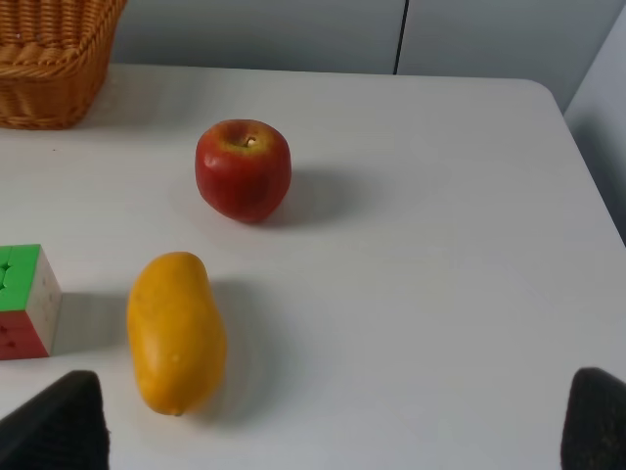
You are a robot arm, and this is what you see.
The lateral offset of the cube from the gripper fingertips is 17.3 centimetres left.
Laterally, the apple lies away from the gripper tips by 4.7 centimetres left.
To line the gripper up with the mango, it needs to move 7.9 centimetres left.
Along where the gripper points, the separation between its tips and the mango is 20.9 centimetres.
